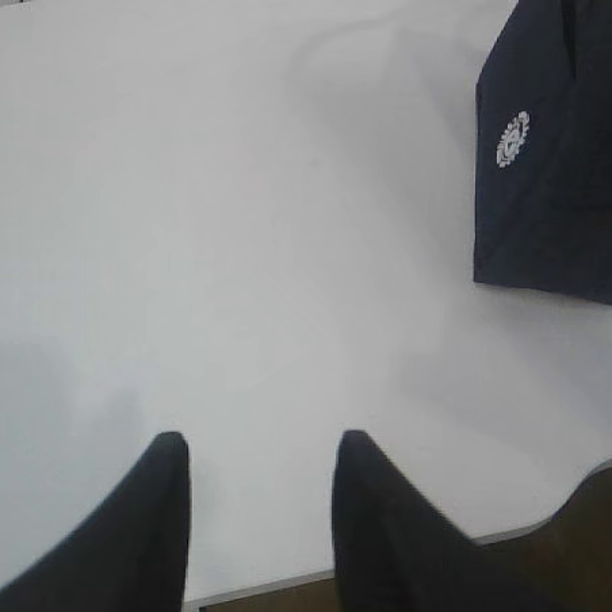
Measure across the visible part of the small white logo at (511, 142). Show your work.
Physical size ≈ 3.6 cm
Edges: (498, 166), (527, 114)
Size in pixels = √((527 − 498)² + (166 − 114)²) = 60 px
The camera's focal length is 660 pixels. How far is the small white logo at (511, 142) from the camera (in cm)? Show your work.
Depth = focal length × physical size / size in pixels = 660 × 3.6 / 60 = 39.6 cm
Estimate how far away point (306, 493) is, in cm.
34.9
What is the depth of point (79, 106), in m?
0.580
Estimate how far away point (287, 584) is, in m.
0.328
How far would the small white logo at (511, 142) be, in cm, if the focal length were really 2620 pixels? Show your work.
Depth = focal length × physical size / size in pixels = 2620 × 3.6 / 60 = 157.2 cm
